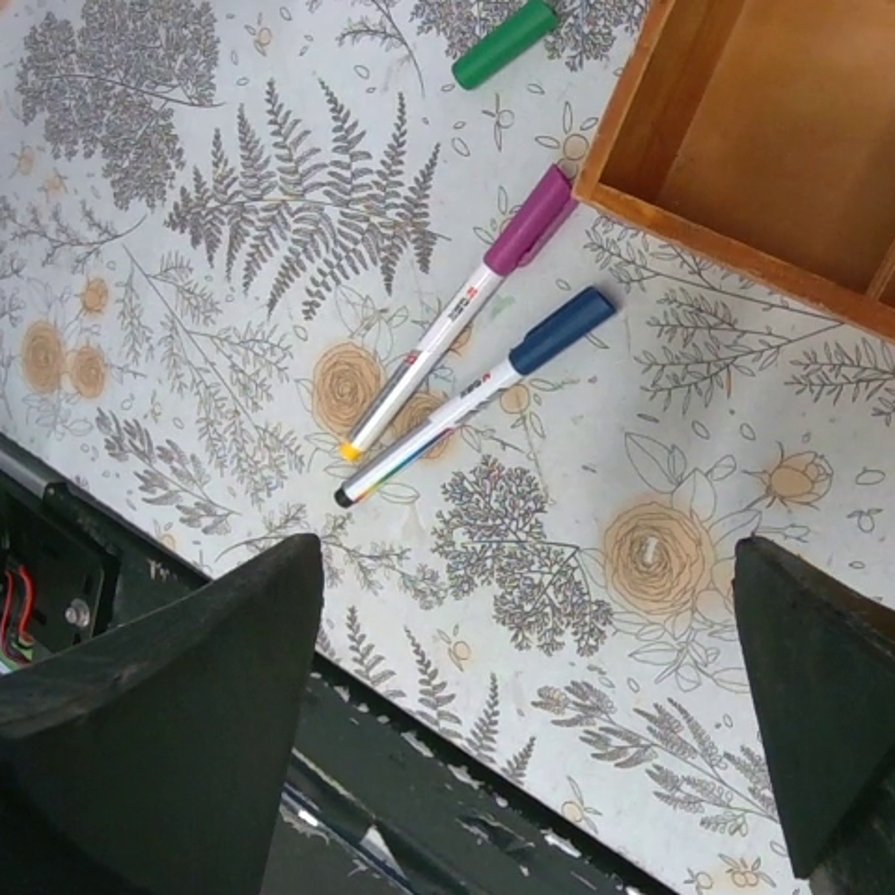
Ignoring sideways offset, the black base rail at (377, 769) is ahead of the fingertips along the tool axis by three centimetres.
Measured at the fingertips, my distance to the magenta cap at (530, 220) is seventeen centimetres.
The left-right offset of the black base rail at (377, 769) with respect to the end effector is six centimetres to the left.
The left/right gap between the gripper fingers and the orange compartment tray at (851, 308) measures eight centimetres to the right.
Measured against the claw, the blue cap at (562, 332) lies right.
Depth-wise, along the approach, the orange compartment tray at (851, 308) lies in front of the fingers by eight centimetres.
